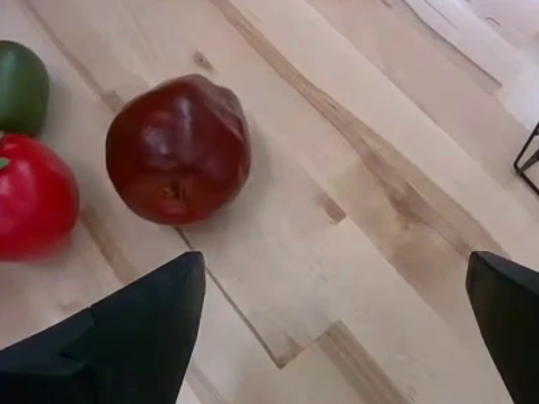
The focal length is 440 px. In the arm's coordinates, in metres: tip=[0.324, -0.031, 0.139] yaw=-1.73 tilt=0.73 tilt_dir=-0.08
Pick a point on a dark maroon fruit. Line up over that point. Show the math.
Dark maroon fruit: pixel (177, 148)
Going straight down, the gripper lands at: (343, 327)
Offset right in the picture ≈ -0.079 m
Offset up in the picture ≈ 0.076 m
Picture right, in the arm's axes = (cos(yaw), sin(yaw)) = (cos(-1.73), sin(-1.73)) = (-0.159, -0.987)
Picture up, in the arm's axes = (-sin(yaw), cos(yaw)) = (0.987, -0.159)
Move = offset right × picture right + offset up × picture up = -0.079 × (-0.159, -0.987) + 0.076 × (0.987, -0.159) = (0.088, 0.066) m
New position = tip + move = (0.324, -0.031) + (0.088, 0.066) = (0.412, 0.035) m
Distance to move = √(0.088² + 0.066²) = 0.110 m
Lined up already (within 0.02 m)? 0.110 ≥ 0.02, so no
